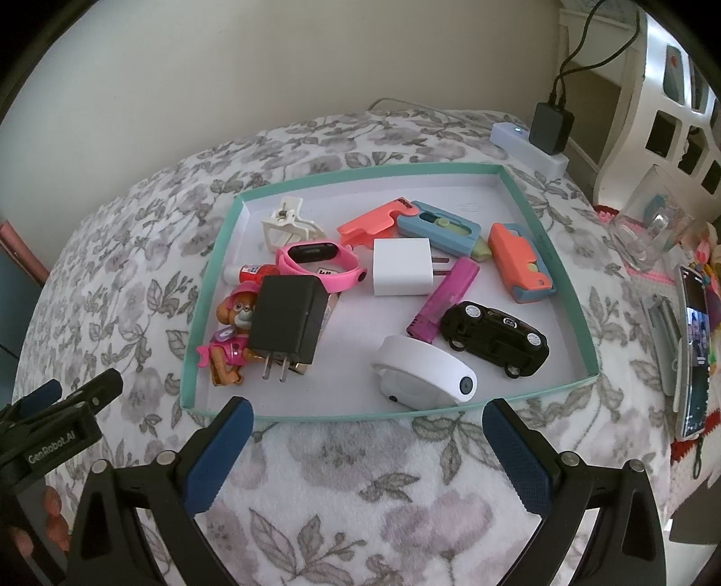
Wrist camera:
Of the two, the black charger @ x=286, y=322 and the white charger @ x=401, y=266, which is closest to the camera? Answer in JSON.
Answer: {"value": "black charger"}
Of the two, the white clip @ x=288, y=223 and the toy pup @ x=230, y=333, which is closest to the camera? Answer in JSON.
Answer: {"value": "toy pup"}
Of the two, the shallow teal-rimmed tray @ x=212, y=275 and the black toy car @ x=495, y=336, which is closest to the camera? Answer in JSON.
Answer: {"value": "black toy car"}
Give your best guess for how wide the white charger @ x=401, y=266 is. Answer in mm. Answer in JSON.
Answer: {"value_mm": 43}
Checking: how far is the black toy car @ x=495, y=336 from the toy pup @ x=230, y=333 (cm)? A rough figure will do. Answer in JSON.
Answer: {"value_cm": 18}
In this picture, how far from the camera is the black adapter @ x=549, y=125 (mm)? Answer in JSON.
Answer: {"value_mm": 222}
